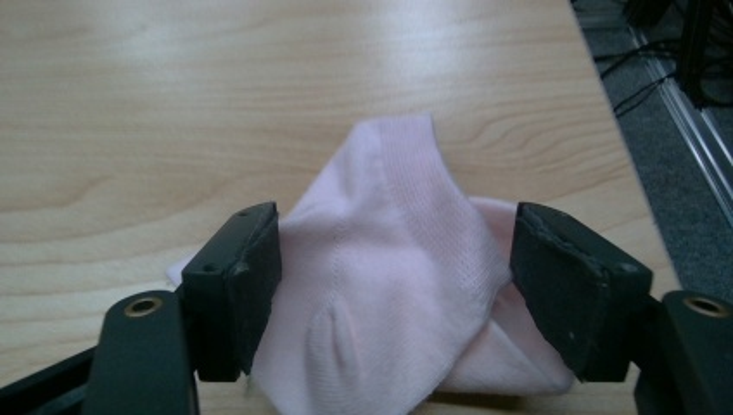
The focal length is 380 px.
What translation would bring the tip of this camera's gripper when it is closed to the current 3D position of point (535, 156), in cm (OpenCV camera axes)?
(5.4, -2.5, 2.8)

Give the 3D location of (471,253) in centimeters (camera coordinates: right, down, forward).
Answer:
(2.5, 1.1, 8.8)

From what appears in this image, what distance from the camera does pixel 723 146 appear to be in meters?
0.930

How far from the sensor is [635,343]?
66 mm

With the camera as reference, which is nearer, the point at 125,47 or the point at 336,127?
the point at 336,127

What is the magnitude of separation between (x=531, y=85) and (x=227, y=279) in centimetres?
14.7

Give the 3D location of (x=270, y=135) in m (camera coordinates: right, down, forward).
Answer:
(-0.039, -0.029, 0.153)

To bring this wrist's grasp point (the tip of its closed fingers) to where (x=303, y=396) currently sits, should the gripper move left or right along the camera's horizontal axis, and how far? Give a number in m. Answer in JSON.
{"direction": "left", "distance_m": 0.022}

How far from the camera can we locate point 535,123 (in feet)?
0.485

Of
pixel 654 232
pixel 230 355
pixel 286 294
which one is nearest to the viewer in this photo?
pixel 230 355

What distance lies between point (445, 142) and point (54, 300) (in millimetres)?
146

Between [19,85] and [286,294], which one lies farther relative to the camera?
[19,85]

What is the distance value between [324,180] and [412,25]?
0.342 feet

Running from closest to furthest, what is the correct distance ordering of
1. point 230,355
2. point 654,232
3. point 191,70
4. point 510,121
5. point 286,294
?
point 230,355
point 286,294
point 654,232
point 510,121
point 191,70

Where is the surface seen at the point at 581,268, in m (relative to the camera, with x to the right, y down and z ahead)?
(0.040, 0.011, 0.069)

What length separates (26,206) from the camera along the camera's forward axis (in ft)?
0.469

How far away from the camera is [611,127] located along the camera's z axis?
14.5 centimetres

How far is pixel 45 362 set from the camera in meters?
0.113

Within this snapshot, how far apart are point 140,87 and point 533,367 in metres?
0.191

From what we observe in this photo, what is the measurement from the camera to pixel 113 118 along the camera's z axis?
0.164 meters

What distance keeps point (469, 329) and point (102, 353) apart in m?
0.067

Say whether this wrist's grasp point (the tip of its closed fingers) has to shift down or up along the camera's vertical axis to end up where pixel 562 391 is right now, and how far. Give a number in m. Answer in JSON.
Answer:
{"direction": "down", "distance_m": 0.031}

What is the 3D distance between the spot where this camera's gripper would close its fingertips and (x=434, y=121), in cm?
5.9

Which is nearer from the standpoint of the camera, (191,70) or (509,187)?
(509,187)

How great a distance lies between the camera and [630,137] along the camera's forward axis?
96.9 centimetres

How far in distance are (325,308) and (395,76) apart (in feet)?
0.375

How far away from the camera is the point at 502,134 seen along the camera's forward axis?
146 millimetres
